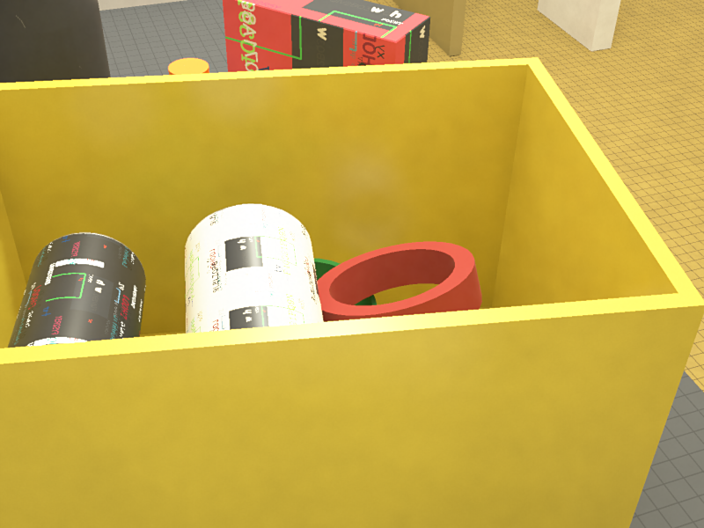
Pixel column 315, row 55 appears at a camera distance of 68.3 cm.
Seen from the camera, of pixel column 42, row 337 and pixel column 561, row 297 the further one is pixel column 561, row 297.
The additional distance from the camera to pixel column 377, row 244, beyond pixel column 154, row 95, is 10.2 cm.
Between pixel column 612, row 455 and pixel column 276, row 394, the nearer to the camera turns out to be pixel column 276, row 394.
